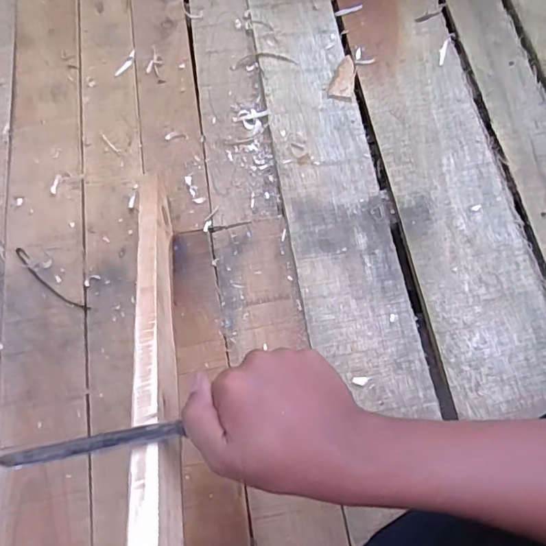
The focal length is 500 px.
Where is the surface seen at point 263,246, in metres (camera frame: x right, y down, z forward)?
(-0.010, -0.030, 0.571)

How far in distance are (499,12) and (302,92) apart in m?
0.297

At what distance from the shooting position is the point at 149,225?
0.496 metres

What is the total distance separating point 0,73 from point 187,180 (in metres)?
0.331

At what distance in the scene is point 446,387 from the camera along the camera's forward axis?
0.513m

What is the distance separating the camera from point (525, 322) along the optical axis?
0.534 m

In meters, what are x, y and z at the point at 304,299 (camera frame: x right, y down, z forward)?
(0.033, 0.028, 0.539)

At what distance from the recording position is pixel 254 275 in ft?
1.834

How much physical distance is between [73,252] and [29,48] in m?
0.332

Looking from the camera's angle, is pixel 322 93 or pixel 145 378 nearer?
pixel 145 378

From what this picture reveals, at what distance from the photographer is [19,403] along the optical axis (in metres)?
0.519

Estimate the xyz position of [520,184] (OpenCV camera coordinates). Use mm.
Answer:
(291, -103, 592)

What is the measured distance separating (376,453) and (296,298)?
9.92 inches

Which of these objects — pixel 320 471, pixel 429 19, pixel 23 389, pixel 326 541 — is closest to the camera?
pixel 320 471

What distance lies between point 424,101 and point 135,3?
43.1 centimetres

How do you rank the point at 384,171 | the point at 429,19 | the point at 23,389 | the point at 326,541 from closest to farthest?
the point at 326,541 < the point at 23,389 < the point at 384,171 < the point at 429,19

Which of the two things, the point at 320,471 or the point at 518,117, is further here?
the point at 518,117

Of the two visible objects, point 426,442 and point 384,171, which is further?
point 384,171

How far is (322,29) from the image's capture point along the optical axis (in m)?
0.689

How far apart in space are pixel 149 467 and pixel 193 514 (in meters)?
0.182

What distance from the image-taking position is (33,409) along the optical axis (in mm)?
517

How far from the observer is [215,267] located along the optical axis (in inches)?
22.28

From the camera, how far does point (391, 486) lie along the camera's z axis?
0.301 m
